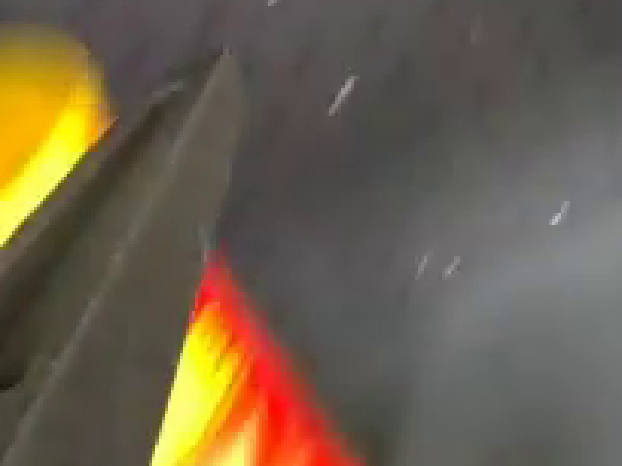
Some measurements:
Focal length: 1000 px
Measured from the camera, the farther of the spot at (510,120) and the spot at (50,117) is the spot at (510,120).
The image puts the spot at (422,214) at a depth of 426 millimeters.
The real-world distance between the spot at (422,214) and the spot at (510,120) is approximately 56 millimeters.
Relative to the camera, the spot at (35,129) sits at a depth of 248 millimeters.
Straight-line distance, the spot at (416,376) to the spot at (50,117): 218 millimeters.
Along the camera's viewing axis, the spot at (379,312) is 451 millimeters out.
